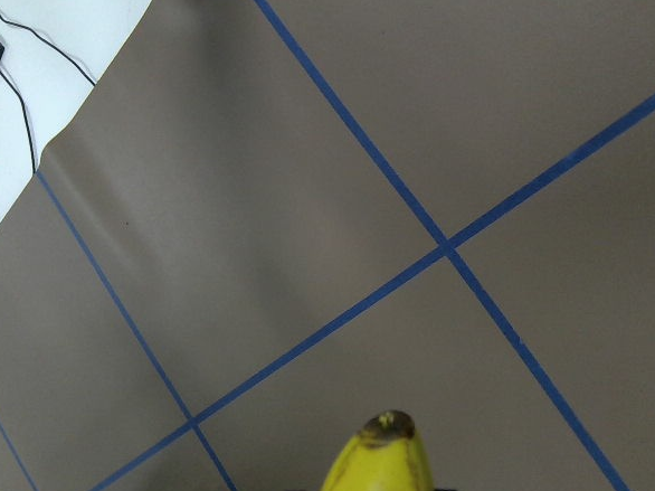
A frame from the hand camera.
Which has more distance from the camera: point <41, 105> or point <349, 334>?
Point <41, 105>
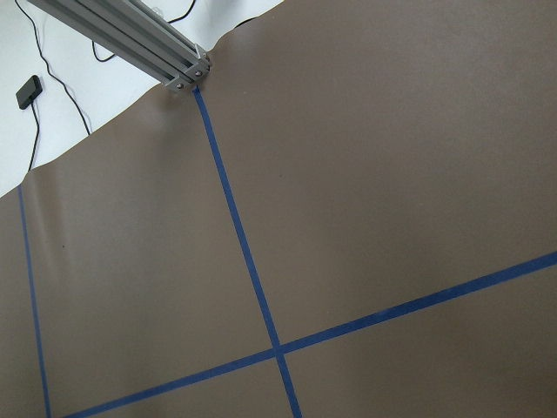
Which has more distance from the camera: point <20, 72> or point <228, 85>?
Point <20, 72>
